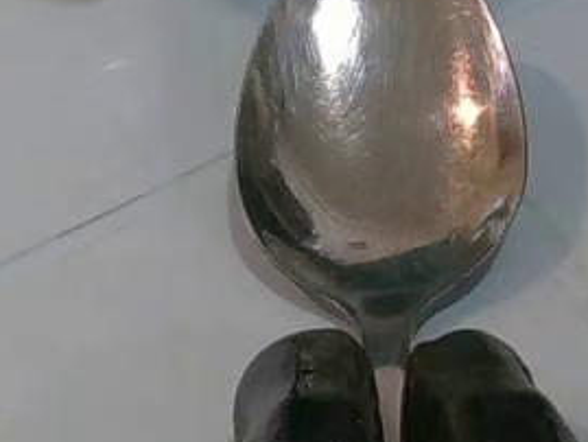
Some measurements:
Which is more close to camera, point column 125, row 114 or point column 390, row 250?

point column 390, row 250

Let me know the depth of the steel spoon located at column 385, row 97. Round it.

approx. 13 centimeters

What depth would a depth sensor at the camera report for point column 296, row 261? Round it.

approx. 12 centimeters

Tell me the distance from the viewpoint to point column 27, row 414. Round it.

approx. 11 centimeters

